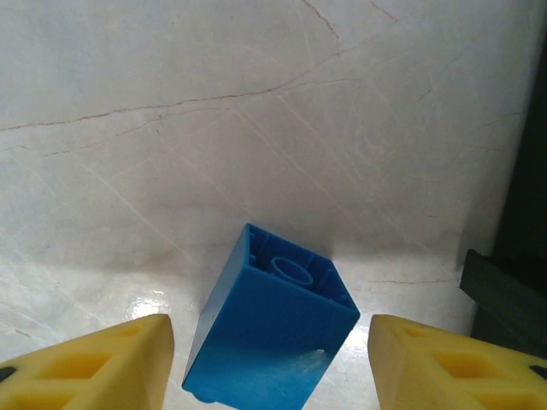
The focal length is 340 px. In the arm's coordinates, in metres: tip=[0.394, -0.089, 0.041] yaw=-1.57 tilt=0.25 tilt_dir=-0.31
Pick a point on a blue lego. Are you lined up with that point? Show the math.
Blue lego: at (278, 316)
Spot straight below the gripper: (271, 333)
Offset right in the image: about 0.001 m
Offset up in the image: about 0.011 m
Image right, in the arm's axes = (cos(yaw), sin(yaw)) = (cos(-1.57), sin(-1.57)) = (0.001, -1.000)
Image up, in the arm's axes = (-sin(yaw), cos(yaw)) = (1.000, 0.001)
Move = offset right * image right + offset up * image up = 0.001 * (0.001, -1.000) + 0.011 * (1.000, 0.001) = (0.011, -0.001) m
Goal = tip + move = (0.394, -0.089) + (0.011, -0.001) = (0.405, -0.090) m
Length of the move = sqrt(0.011^2 + (-0.001)^2) = 0.011 m
Lined up (within 0.02 m)? 0.011 < 0.02, so yes
